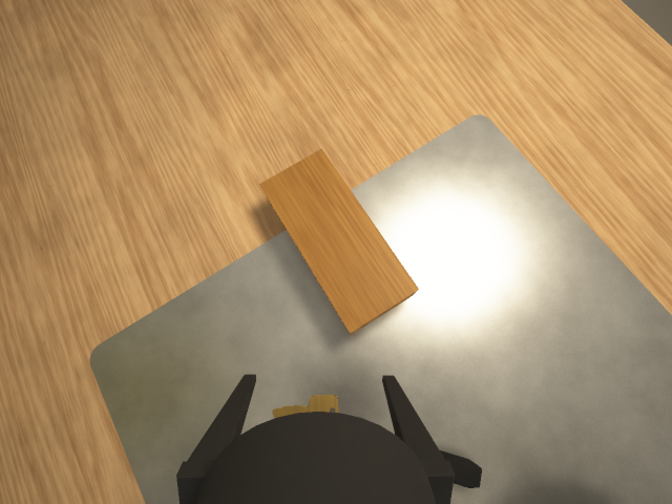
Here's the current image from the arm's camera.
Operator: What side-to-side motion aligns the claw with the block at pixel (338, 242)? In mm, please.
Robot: right by 13 millimetres
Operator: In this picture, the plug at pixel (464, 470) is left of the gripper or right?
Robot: right
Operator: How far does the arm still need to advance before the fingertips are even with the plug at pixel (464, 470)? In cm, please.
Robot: ~2.6 centimetres
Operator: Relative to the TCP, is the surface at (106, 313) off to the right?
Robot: no
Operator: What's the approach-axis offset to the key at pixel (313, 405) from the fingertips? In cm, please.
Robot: ~6.0 centimetres
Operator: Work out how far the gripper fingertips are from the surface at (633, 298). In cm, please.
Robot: ~24.3 centimetres
